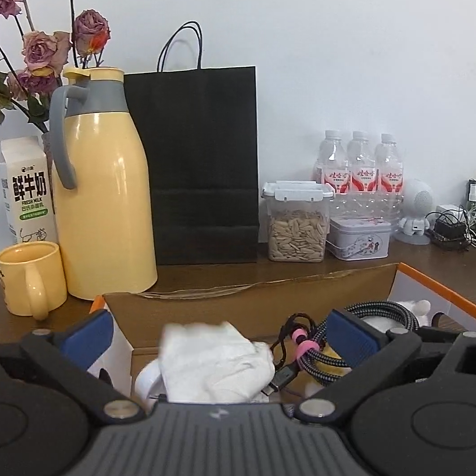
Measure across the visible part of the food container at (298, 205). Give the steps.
True span: about 10.3 cm
Edge pixels: (268, 221), (328, 221)
Span in pixels = 328 - 268 = 60 px
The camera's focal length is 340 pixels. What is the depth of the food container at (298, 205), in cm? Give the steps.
Depth = focal length * true span / span in pixels = 340 * 10.3 / 60 = 58.4 cm
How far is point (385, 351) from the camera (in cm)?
8.2
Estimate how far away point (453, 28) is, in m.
0.56
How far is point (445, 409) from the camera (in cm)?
5.0
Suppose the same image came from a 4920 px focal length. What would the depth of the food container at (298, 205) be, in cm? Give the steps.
Depth = focal length * true span / span in pixels = 4920 * 10.3 / 60 = 844.6 cm
